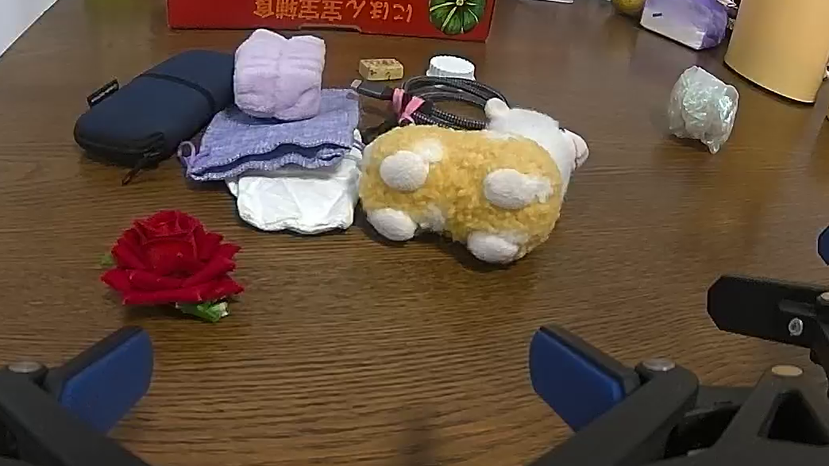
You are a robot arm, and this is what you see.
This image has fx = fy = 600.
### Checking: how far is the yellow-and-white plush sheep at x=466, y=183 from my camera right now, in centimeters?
27.0

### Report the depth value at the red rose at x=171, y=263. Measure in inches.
9.1

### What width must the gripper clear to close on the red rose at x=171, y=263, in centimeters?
5.2

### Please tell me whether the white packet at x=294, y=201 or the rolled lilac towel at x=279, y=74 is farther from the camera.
rolled lilac towel

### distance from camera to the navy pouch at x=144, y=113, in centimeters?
34.2

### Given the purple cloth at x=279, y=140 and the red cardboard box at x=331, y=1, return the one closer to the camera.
purple cloth

